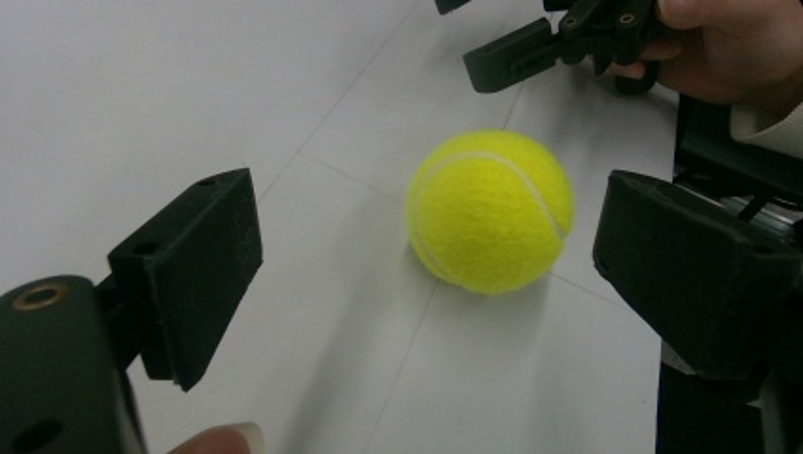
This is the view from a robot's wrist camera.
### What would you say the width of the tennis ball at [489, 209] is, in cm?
It measures about 6.1cm.

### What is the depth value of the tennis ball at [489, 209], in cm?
14.3cm or so.

